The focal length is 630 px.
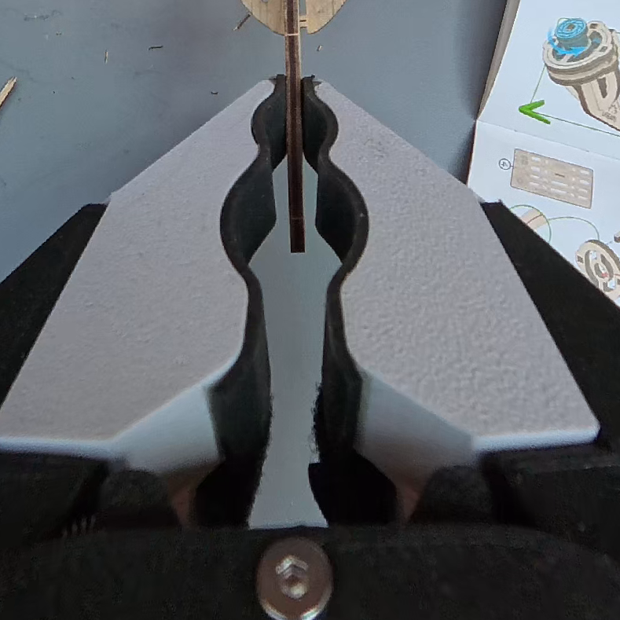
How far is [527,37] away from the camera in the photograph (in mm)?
167

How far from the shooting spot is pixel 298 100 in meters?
0.123

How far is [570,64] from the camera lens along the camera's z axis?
0.169 m

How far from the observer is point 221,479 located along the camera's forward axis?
7.57 inches

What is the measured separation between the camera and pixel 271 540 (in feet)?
0.197

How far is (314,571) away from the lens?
0.059 metres

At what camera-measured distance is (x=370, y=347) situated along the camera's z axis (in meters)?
0.078

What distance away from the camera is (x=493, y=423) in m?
0.071
